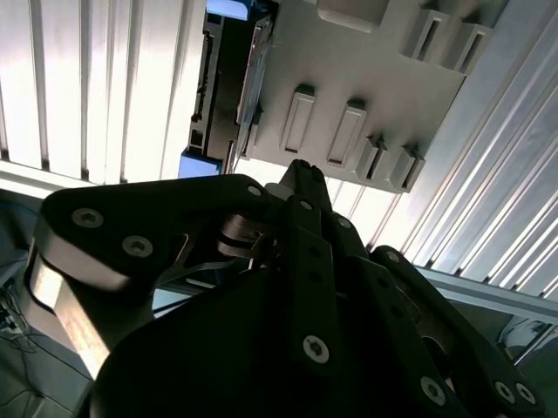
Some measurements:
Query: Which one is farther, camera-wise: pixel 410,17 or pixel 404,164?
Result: Pixel 404,164
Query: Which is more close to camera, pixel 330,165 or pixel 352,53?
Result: Pixel 352,53
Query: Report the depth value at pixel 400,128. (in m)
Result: 0.31 m
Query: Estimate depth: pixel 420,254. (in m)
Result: 0.40 m
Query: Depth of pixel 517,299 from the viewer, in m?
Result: 0.43 m
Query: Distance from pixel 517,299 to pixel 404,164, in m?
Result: 0.27 m
